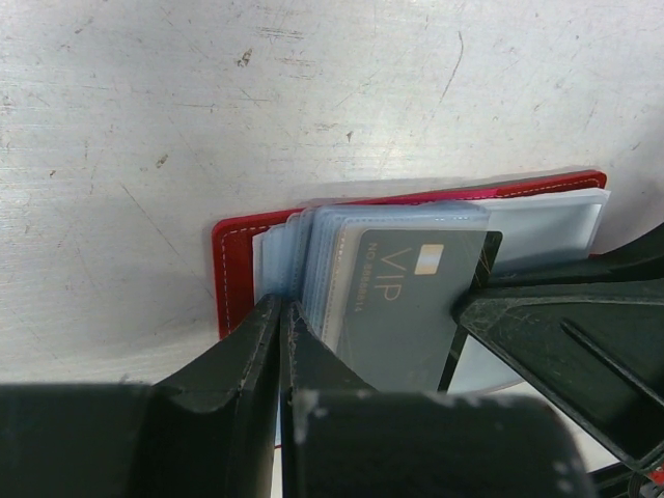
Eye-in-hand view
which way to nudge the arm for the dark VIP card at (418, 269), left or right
right
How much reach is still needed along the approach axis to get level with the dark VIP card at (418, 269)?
0.5 in
